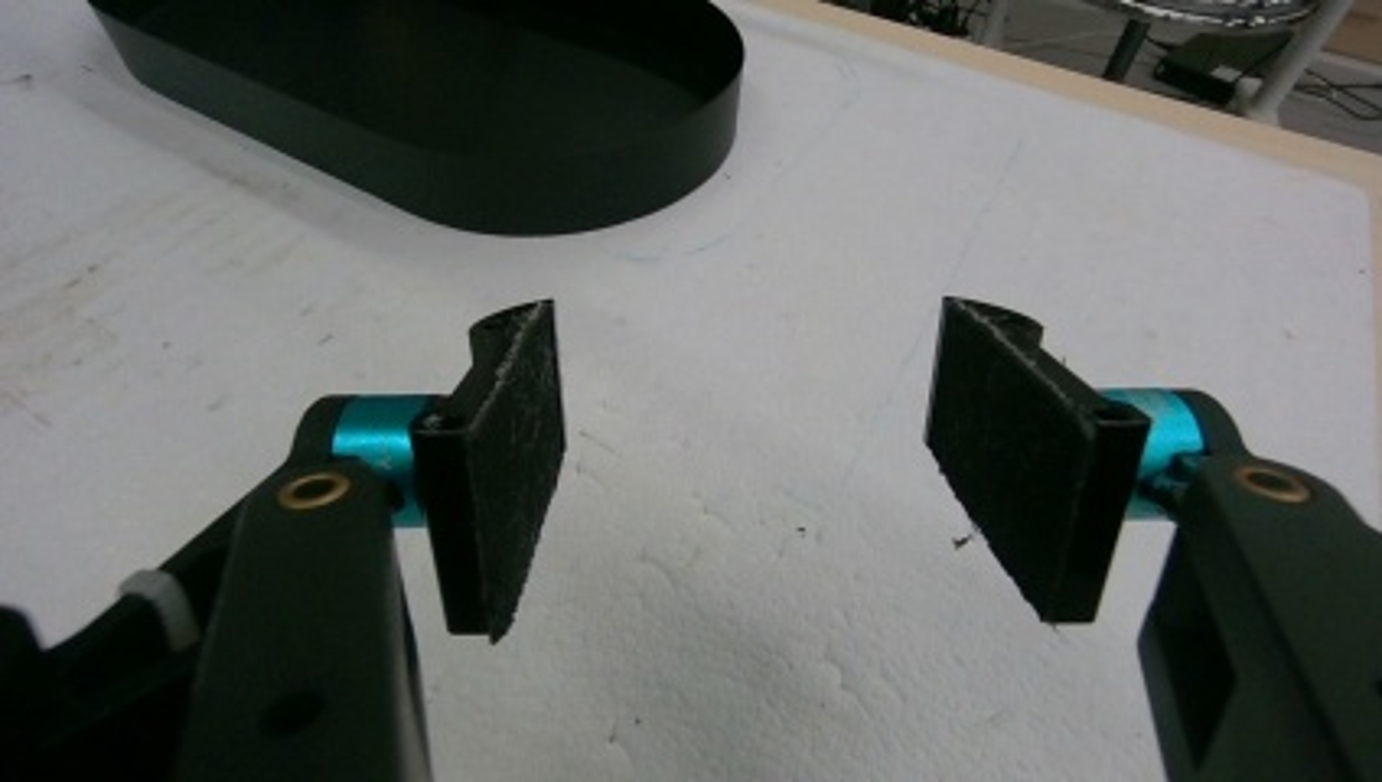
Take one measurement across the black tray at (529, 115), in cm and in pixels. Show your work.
Real size ≈ 19.8 cm
Edges: (216, 117), (735, 117)
Apparent size = 735 - 216 = 519 px
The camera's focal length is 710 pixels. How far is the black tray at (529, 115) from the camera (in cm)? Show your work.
Distance = focal length * real size / apparent size = 710 * 19.8 / 519 = 27.1 cm
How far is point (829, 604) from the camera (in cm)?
15.8
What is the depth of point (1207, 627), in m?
0.067
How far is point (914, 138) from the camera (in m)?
0.286
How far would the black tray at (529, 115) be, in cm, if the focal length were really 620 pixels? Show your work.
Distance = focal length * real size / apparent size = 620 * 19.8 / 519 = 23.7 cm
